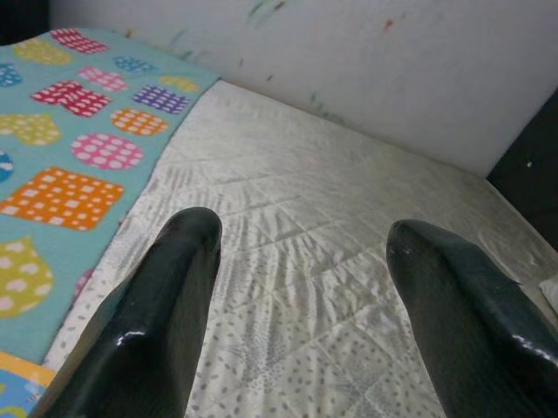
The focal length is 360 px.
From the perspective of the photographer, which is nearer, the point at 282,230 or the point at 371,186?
the point at 282,230

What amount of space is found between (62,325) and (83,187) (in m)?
0.265

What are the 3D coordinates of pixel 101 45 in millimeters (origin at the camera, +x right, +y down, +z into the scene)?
(-555, -501, 1067)

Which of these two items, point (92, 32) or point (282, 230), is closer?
point (282, 230)

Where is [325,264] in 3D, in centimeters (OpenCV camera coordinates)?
(7.6, 10.0, 66.0)

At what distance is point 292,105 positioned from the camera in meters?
1.360

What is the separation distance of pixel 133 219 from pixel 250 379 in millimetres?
314

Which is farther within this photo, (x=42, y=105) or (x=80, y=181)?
(x=42, y=105)

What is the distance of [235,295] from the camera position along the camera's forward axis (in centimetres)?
52.4

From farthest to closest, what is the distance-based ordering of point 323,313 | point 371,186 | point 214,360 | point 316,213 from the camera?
point 371,186 → point 316,213 → point 323,313 → point 214,360

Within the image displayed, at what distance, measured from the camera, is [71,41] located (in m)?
1.007

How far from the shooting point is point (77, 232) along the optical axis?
1.669 feet

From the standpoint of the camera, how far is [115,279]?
1.551 ft

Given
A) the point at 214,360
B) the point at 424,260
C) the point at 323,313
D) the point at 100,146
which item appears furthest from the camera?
the point at 100,146

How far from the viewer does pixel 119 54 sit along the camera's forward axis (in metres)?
1.076

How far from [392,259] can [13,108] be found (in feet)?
2.746

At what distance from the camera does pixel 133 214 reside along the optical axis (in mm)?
583

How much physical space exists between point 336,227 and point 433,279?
0.705 m

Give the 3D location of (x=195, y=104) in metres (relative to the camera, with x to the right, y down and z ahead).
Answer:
(-0.256, -0.305, 1.019)

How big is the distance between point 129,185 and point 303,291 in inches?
14.24

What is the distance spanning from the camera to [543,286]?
90.0 centimetres

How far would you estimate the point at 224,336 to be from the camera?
46.5 cm

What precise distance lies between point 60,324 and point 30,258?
11.2cm
